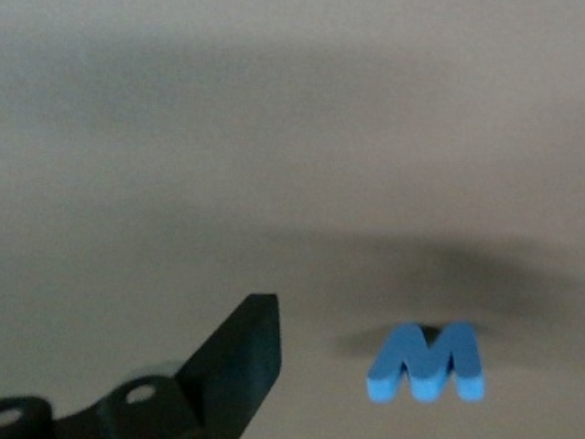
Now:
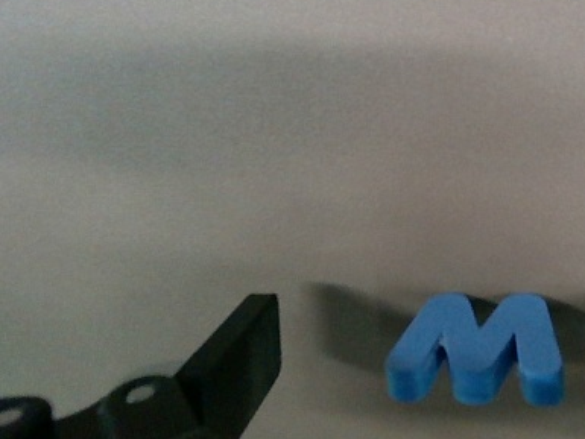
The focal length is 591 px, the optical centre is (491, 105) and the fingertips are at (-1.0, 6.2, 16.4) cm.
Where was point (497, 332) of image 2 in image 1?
[440, 351]
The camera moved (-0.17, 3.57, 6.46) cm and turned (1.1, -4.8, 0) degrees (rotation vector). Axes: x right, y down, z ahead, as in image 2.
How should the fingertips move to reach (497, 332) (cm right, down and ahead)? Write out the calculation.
In image 1: (440, 351)
Lens distortion: small
Without the rotation = (440, 351) rotated by (-1.1, 4.8, 0) degrees = (489, 363)
Parallax in y = 363 - 332 = 31 px
Pixels from centre = 363 - 105 = 258 px
Depth = (focal length × move down - pixels from centre × move ahead) / parallax = (591 × 3.57 - 258 × 6.46) / 31 = (2109.87 - 1666.68) / 31 = 443.19 / 31 = 14.3 cm
Right of the camera = (x - centre x) × depth / focal length = (497 - 491) × 14.3 / 591 = 0.1 cm
Down from the camera = (y - centre y) × depth / focal length = (332 - 105) × 14.3 / 591 = 5.5 cm
Offset = (right, down, depth) - fingertips = (0.1, 5.5, 14.3) - (-1.0, 6.2, 16.4) = (1.1, -0.7, -2.1) cm
Between the fingers? yes
